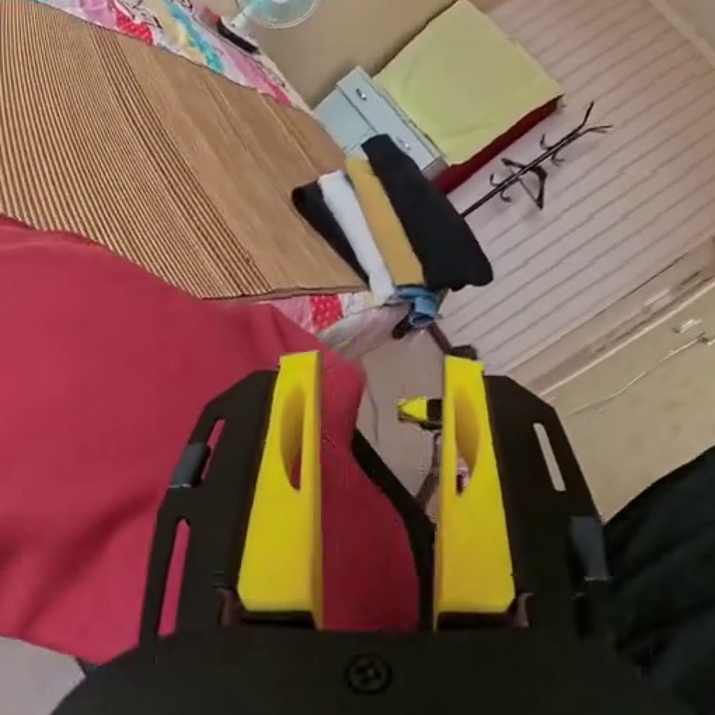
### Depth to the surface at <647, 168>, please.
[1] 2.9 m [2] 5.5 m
[1]

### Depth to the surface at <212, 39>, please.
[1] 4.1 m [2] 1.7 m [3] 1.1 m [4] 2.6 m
[2]

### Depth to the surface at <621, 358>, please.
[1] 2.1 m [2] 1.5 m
[1]

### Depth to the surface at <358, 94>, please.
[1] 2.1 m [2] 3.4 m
[2]

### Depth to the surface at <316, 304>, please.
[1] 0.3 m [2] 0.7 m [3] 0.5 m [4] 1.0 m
[4]

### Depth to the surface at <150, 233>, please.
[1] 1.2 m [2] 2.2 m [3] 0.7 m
[3]

